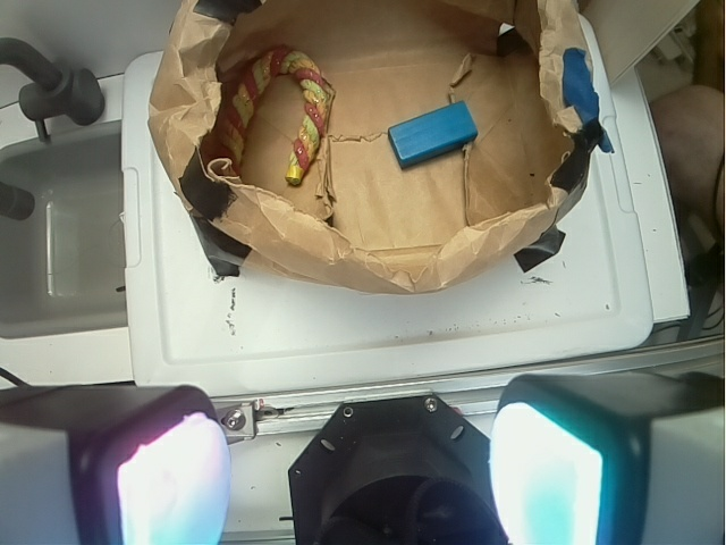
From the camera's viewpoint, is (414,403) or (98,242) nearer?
(414,403)

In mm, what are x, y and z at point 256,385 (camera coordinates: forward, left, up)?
(282, 67, -81)

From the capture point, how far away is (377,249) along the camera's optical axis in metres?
0.281

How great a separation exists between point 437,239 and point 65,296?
1.192ft

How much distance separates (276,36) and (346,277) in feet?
0.737

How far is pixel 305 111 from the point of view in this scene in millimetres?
277

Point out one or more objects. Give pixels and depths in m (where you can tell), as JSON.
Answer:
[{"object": "grey sink", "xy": [57, 251], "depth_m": 0.364}, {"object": "rope", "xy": [317, 107]}]

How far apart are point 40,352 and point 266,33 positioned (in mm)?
332

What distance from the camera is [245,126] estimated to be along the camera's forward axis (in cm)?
29.0

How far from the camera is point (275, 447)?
28.1cm

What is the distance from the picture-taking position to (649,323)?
10.73 inches

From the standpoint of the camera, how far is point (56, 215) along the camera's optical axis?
36.4cm

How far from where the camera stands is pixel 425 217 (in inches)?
11.12

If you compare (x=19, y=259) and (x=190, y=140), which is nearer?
(x=190, y=140)

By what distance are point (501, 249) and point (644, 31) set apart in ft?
0.764

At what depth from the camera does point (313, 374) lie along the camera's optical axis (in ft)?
0.921

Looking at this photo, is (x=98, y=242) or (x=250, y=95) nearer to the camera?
(x=250, y=95)

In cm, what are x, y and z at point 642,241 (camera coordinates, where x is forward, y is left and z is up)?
(28.0, -23.5, 2.9)
